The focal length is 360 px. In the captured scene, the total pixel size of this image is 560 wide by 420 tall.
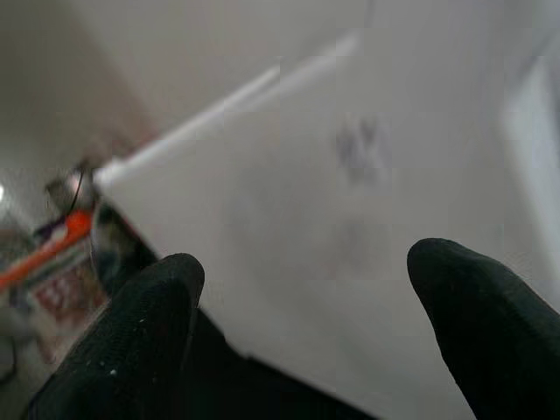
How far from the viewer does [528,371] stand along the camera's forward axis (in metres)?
0.06

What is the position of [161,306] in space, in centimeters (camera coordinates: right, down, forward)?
(-2.5, 2.0, 7.4)

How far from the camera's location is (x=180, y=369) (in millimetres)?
83

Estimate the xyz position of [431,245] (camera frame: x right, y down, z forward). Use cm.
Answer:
(3.9, 1.0, 9.3)

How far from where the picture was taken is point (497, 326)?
2.67 inches

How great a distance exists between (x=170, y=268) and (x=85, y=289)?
108.9 cm

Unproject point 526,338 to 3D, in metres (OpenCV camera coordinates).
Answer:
(0.042, 0.022, 0.062)

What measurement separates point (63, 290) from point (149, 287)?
43.16 inches

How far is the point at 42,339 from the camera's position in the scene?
95.0cm

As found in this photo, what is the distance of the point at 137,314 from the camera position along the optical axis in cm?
6.9

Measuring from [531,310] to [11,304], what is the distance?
3.878ft

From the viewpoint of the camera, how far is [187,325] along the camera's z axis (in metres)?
0.09

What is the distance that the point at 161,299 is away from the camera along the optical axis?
75 millimetres

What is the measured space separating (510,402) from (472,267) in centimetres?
2.6

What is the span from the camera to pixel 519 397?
6.2 centimetres

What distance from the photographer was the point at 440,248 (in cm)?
9.0
